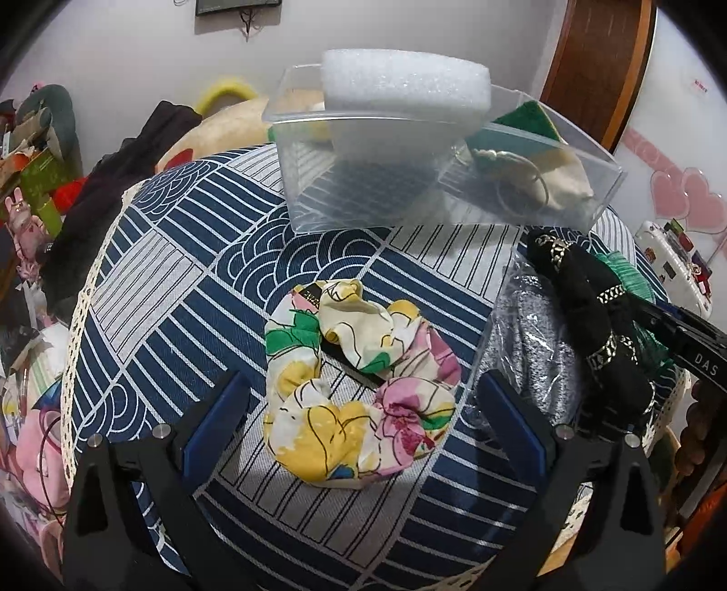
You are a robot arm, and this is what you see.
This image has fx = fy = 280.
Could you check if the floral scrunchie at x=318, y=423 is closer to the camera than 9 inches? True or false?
True

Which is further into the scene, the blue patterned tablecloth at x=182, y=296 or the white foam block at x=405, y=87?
The blue patterned tablecloth

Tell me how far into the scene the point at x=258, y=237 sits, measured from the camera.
About 6.0 inches

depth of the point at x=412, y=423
About 3.6 inches

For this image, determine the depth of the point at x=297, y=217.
About 5.7 inches

